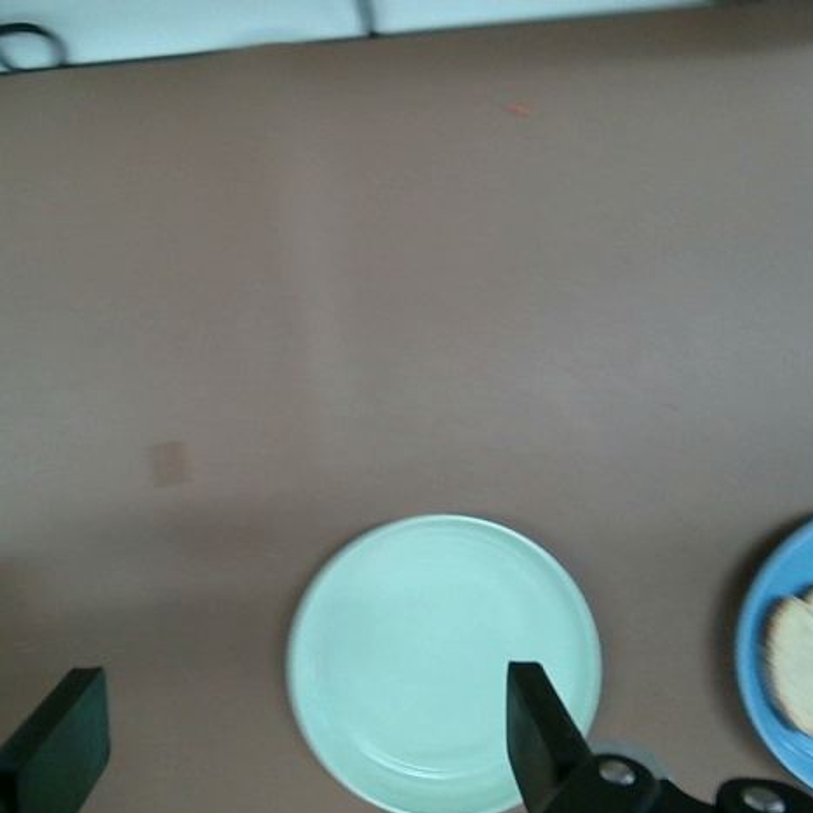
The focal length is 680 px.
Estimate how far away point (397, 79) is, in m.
0.466
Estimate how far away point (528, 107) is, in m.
0.464
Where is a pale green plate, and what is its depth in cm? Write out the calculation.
Location: (411, 622)
Opposite edges: (333, 775), (548, 554)
Size in pixels = sqrt((548 - 333)**2 + (775 - 554)**2) = 308 px
Actual size ~ 20.2 cm
Depth = focal length * actual size / size in pixels = 680 * 20.2 / 308 = 44.6 cm
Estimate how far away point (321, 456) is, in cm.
46.5
